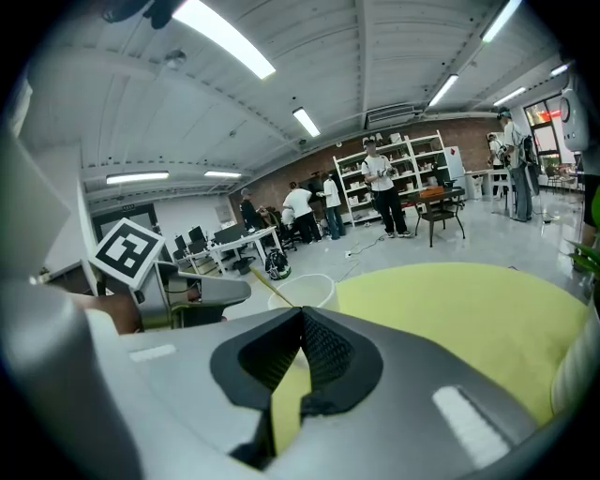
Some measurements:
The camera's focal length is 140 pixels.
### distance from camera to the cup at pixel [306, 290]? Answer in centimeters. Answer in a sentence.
Seen from the camera, the cup at pixel [306, 290] lies at a depth of 25.0 cm.

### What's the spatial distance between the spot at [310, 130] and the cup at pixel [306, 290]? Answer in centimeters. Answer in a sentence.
The actual distance between the spot at [310, 130] and the cup at pixel [306, 290] is close to 341.3 cm.

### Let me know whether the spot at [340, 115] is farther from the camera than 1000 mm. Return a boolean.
True

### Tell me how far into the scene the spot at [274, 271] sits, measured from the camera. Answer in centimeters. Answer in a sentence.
From the lens, the spot at [274, 271] is about 207.5 cm away.

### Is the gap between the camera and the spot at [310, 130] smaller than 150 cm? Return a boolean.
False

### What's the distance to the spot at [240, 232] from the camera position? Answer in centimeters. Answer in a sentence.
From the viewpoint of this photo, the spot at [240, 232] is 217.6 cm away.

